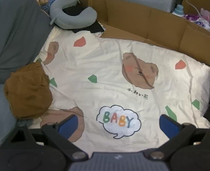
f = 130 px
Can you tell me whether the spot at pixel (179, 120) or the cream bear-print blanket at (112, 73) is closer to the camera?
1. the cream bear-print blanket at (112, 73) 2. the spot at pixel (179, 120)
2.
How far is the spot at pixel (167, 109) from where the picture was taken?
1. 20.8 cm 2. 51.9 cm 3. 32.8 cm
2.
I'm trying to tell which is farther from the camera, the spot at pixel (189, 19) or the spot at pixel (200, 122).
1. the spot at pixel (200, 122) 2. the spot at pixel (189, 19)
2.
